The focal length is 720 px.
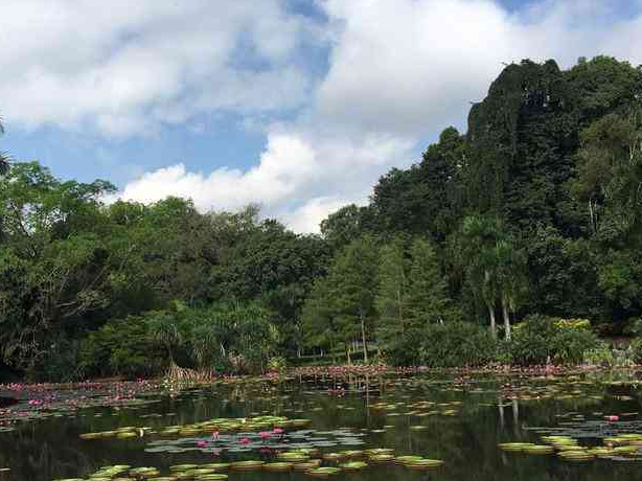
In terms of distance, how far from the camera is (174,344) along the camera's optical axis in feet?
103

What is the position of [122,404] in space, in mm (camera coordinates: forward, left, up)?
(18972, 5256, -4335)

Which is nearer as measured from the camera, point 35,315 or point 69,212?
point 35,315

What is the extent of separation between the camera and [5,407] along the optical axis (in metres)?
19.1

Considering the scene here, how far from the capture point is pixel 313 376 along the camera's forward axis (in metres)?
29.7

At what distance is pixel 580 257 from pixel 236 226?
26948 mm

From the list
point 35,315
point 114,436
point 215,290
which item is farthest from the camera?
point 215,290

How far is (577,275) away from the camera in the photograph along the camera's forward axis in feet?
124

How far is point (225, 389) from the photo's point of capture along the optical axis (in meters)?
23.6

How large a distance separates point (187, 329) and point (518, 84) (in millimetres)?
26755

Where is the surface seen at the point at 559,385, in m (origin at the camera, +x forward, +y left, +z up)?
(18.57, -5.76, -3.50)

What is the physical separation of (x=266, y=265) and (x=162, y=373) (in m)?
13.2

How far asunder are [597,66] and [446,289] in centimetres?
2130

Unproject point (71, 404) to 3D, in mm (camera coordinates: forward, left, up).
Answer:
(19105, 6702, -4403)

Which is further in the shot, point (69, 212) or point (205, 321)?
point (69, 212)

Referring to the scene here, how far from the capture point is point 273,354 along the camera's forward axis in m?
34.0

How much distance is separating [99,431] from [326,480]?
21.5ft

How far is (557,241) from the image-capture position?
3745 cm

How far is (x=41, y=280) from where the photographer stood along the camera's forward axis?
2967 centimetres

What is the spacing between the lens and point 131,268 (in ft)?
117

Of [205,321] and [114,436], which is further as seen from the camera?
[205,321]

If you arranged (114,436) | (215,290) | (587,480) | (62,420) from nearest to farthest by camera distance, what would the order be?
(587,480) → (114,436) → (62,420) → (215,290)

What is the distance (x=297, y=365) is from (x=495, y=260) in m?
13.9
